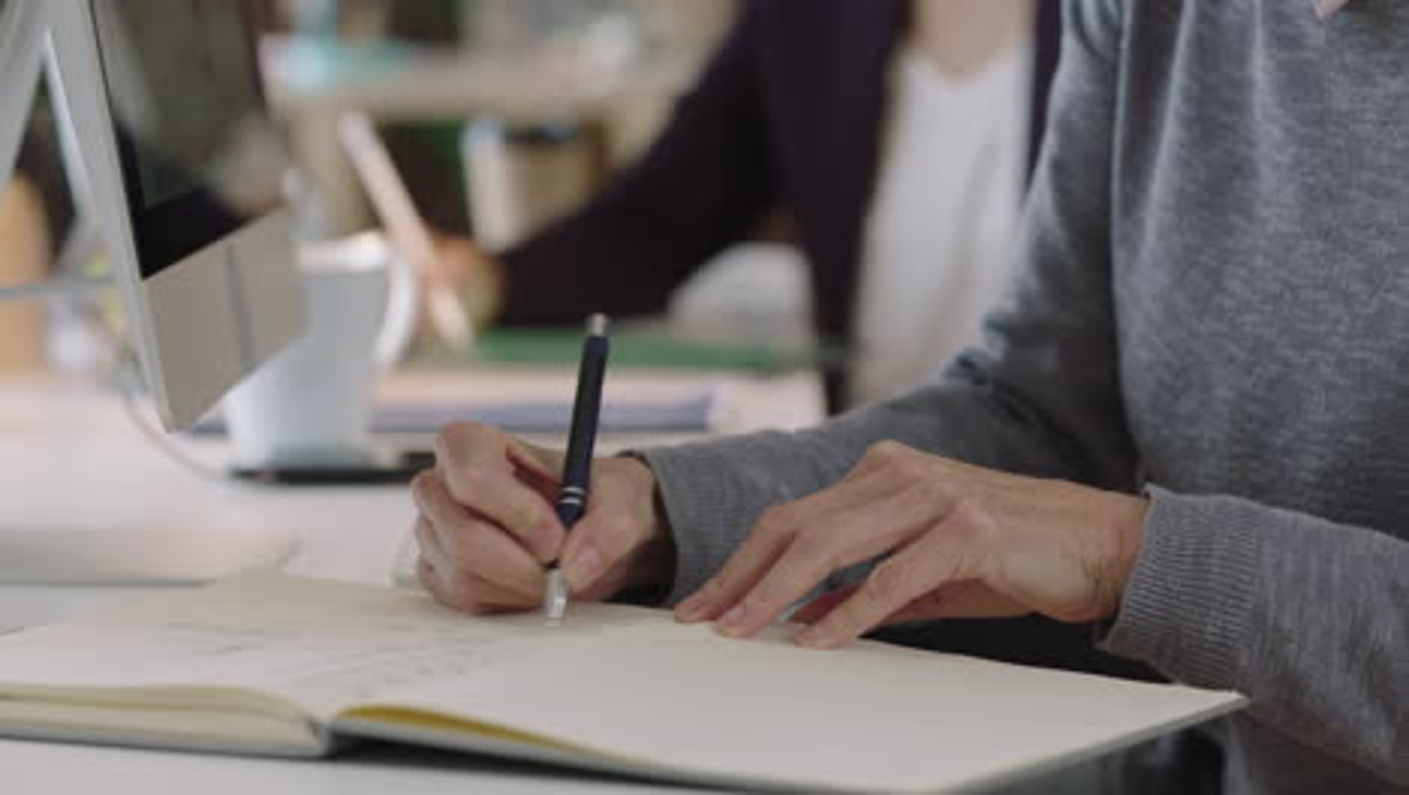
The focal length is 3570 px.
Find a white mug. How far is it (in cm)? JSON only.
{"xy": [329, 359], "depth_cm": 177.0}
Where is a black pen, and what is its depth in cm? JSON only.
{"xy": [579, 453], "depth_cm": 135.5}
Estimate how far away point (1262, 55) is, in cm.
145.9
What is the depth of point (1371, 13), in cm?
140.7
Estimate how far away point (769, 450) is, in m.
1.45
